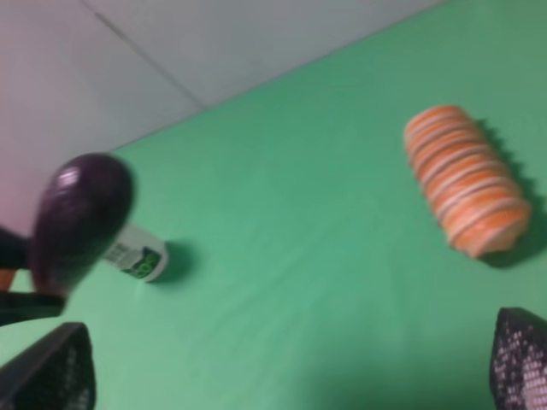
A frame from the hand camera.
> How far past the fingertips, in the pointing direction, is the eggplant near column 76, row 218? Tell me briefly.
That'd be 11.7 centimetres.
> Tell me whether the eggplant near column 76, row 218 is left or right of the end effector. Tell me briefly.
Left, that's it.
